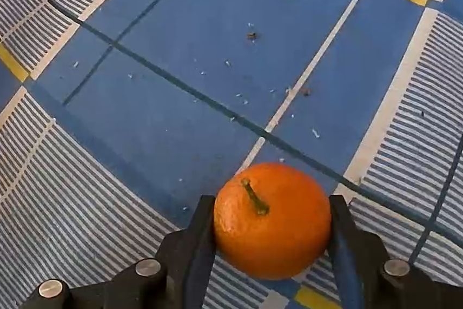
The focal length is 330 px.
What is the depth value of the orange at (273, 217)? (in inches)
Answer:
3.6 inches
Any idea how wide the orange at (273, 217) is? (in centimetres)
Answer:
3.6 centimetres
